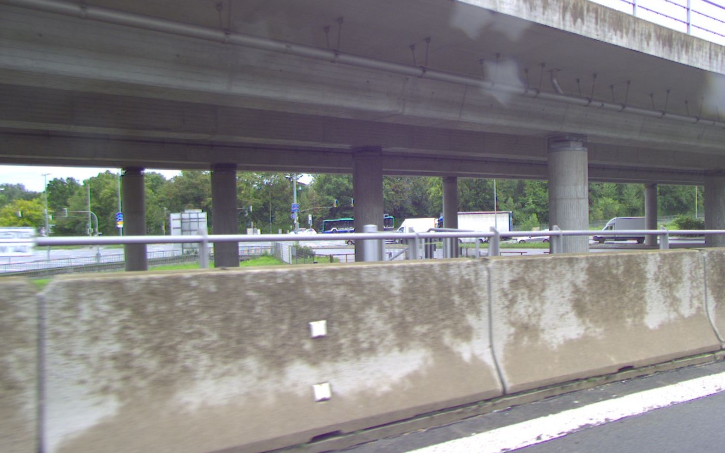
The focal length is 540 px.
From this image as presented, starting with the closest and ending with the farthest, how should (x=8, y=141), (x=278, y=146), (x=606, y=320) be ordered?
(x=606, y=320) → (x=8, y=141) → (x=278, y=146)

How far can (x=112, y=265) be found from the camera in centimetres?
301

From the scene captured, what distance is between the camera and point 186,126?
1694 cm

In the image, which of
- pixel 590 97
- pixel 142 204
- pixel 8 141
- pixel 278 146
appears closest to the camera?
pixel 590 97

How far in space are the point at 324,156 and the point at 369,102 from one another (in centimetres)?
1668

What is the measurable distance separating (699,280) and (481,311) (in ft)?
10.2

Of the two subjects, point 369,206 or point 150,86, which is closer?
point 150,86

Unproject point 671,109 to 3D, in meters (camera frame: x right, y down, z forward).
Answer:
(9.42, -3.42, 15.86)

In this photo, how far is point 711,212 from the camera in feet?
116

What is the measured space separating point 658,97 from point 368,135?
33.0 feet

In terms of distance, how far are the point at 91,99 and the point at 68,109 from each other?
639 mm

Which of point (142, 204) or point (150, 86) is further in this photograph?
point (142, 204)

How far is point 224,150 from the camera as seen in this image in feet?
84.2

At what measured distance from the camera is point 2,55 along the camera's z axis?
330 inches

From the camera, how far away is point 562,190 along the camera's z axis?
1622cm

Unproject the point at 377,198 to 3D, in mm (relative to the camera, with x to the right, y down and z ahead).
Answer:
(605, -1063, 20983)

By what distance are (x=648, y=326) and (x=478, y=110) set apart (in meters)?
9.43

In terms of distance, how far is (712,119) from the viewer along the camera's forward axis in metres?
17.1

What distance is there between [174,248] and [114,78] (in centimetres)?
5123

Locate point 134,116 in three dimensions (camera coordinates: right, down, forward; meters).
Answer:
(-6.74, -3.15, 16.12)

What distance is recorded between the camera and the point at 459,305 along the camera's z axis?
4093 millimetres

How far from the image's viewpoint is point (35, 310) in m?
31.8
